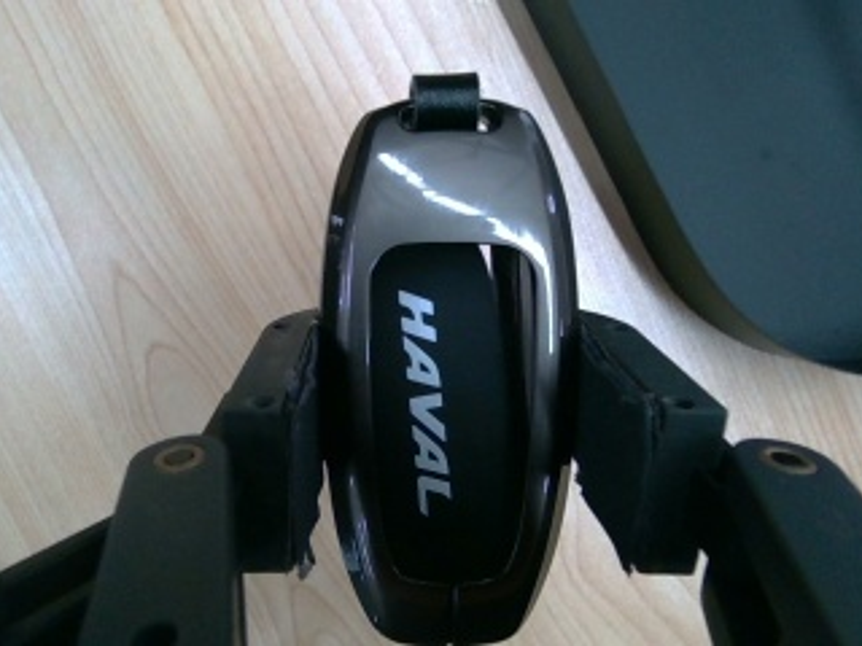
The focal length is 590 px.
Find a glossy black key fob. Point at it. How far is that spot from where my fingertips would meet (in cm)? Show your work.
Where the fingertips would meet: at (441, 356), depth ≈ 11.2 cm
Glossy black key fob: at (445, 351), depth ≈ 7.9 cm
Ahead = object depth − fingertip depth = 7.9 − 11.2 = -3.3 cm
Right of the fingertips ≈ -0.2 cm
Down from the fingertips ≈ -0.3 cm
Total distance = √(ahead² + right² + down²) = √((-3.3)² + (-0.2)² + (-0.3)²) = 3.3 cm
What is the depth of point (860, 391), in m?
0.21
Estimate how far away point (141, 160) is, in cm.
20.1
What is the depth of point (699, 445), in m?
0.07
